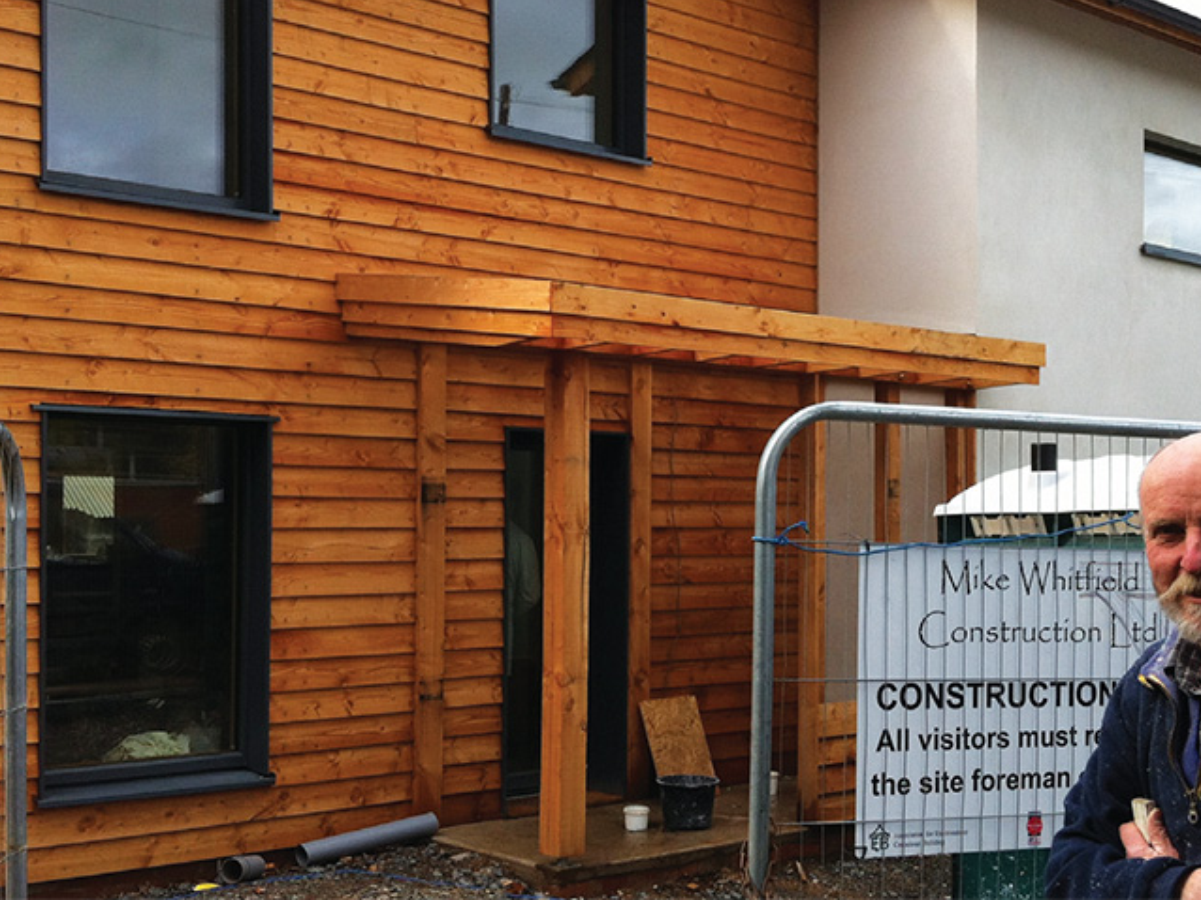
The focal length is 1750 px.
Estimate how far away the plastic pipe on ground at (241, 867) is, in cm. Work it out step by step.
Edges: (217, 873), (266, 864)
True span ≈ 25.1 cm
Apparent span = √((266 - 217)² + (873 - 864)²) = 50 px
Distance = focal length · true span / apparent span = 1750 · 25.1 / 50 = 878.5 cm
